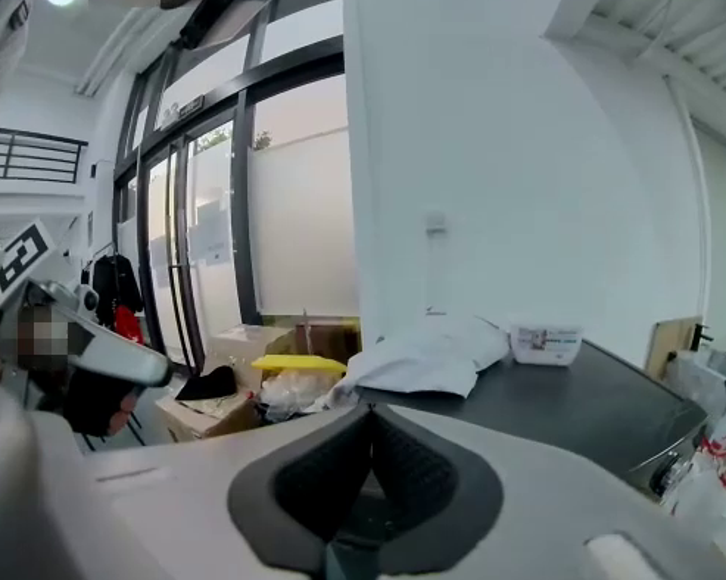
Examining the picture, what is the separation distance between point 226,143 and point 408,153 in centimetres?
150.6

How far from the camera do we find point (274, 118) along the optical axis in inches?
53.46

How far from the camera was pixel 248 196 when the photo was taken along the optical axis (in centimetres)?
146.8

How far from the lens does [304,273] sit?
1.433m

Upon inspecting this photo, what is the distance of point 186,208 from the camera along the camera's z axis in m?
1.617

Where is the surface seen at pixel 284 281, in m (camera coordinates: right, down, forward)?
(-0.534, -0.057, 1.480)

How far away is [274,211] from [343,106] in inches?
32.93

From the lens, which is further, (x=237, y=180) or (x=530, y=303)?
(x=237, y=180)

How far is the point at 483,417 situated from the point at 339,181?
4.473ft

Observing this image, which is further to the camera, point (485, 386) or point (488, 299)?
point (488, 299)

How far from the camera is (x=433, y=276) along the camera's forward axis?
0.955m

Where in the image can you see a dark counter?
(591, 401)

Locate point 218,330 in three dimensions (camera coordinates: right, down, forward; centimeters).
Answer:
(-123.1, 33.7, 169.4)

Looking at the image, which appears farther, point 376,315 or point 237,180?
point 237,180

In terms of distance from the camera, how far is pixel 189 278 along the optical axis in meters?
1.684

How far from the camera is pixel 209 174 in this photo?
59.65 inches

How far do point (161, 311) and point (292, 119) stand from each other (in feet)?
7.214

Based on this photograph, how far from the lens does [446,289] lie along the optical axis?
94.7 centimetres

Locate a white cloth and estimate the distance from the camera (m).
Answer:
(421, 356), 0.346 m
